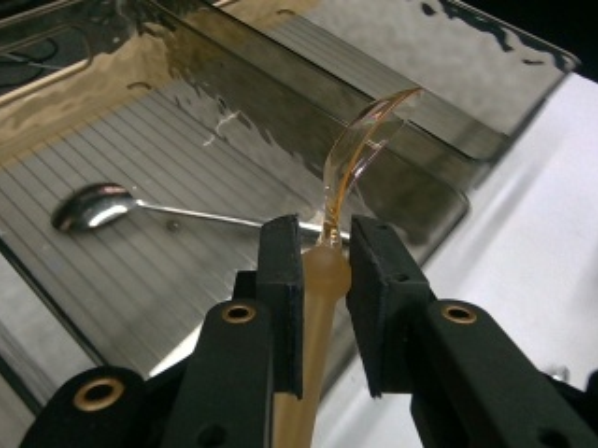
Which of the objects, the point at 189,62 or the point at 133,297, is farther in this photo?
the point at 189,62

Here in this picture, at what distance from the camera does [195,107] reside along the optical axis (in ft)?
0.953

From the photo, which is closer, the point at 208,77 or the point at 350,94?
the point at 350,94

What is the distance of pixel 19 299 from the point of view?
0.682 feet

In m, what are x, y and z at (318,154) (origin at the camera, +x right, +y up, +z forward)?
(0.011, 0.041, 0.236)

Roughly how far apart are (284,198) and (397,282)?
19.5 centimetres

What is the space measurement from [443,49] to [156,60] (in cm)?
22.4

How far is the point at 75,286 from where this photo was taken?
8.53 inches

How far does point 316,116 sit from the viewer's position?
0.714ft

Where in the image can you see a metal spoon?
(92,208)

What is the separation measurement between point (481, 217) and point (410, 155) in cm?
11.3

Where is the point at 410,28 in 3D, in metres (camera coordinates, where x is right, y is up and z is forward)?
(0.091, 0.161, 0.335)

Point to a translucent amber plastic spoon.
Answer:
(363, 140)

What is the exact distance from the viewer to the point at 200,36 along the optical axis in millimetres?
242

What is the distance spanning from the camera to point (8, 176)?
25.2 centimetres

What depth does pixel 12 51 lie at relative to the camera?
0.234 meters

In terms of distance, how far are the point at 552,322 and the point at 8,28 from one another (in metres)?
0.359

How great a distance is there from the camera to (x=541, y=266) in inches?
10.41
